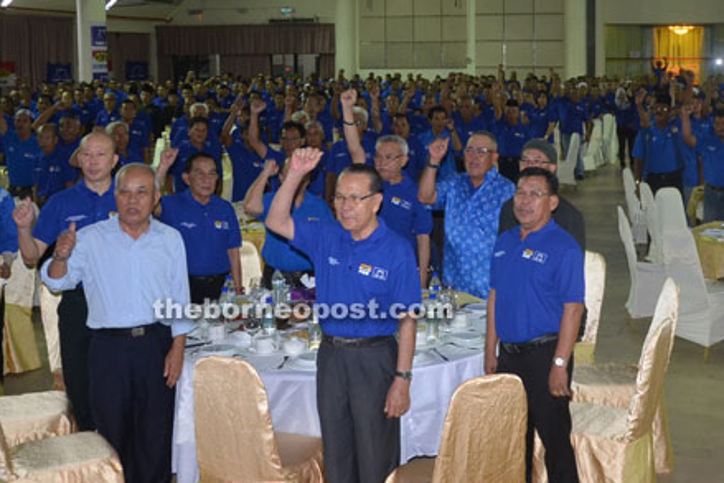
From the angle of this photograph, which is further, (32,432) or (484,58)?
(484,58)

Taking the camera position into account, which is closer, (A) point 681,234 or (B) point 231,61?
(A) point 681,234

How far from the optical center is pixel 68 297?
5159 mm

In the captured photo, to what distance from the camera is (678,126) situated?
39.0 ft

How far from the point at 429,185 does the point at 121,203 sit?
211cm

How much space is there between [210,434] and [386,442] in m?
0.69

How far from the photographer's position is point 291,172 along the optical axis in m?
4.37

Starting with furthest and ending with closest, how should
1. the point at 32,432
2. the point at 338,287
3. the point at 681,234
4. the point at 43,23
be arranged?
the point at 43,23, the point at 681,234, the point at 32,432, the point at 338,287

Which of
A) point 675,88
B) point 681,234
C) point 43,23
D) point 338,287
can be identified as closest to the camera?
point 338,287

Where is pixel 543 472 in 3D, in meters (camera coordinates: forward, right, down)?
(5.24, 0.80, 1.02)

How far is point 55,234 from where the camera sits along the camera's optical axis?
545 centimetres

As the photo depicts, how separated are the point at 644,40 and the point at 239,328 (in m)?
27.3

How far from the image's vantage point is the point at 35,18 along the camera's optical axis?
29.3 m

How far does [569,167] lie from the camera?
1738 cm

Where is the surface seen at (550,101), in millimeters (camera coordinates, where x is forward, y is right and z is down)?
(19834, 3145, -2346)

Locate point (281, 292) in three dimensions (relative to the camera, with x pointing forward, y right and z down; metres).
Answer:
(5.86, -0.40, 0.25)

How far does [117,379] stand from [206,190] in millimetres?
1747

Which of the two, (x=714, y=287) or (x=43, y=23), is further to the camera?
(x=43, y=23)

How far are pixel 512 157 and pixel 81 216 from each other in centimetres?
947

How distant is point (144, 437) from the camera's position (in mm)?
5040

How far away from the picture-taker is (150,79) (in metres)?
35.0

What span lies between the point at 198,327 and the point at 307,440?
3.34ft

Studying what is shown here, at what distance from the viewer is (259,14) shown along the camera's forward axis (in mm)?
34251
